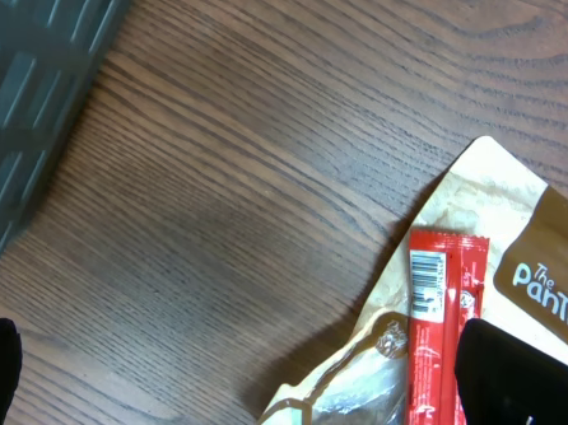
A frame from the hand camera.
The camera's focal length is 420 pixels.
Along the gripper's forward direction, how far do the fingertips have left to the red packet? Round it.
9 centimeters
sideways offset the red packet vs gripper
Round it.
right by 10 centimeters
